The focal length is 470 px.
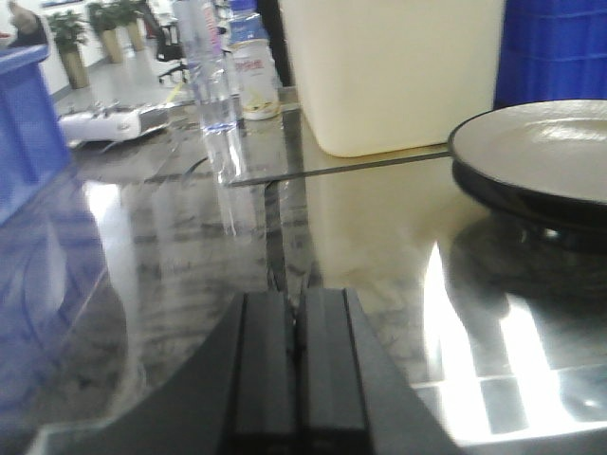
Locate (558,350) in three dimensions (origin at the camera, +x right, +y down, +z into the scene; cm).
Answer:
(16.2, 8.6, 28.3)

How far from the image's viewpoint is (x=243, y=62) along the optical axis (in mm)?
758

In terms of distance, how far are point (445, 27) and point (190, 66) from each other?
369mm

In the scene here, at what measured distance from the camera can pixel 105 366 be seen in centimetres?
31.4

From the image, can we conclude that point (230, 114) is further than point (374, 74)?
Yes

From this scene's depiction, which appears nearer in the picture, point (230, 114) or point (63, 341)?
point (63, 341)

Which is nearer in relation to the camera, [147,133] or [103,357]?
[103,357]

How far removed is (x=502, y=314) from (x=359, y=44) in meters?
0.331

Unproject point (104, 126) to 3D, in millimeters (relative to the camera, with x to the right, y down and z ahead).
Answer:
(-279, -122, 712)

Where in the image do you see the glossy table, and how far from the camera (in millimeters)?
[475, 379], 253 millimeters

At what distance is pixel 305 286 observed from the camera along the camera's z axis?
369 millimetres

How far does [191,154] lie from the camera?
0.683 meters

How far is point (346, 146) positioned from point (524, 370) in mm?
360

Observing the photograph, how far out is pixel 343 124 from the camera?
0.569 meters

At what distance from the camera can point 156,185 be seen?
0.594 m

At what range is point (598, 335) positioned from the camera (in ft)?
0.951

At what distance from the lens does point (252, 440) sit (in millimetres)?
71

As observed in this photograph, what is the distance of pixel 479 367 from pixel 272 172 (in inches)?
14.43
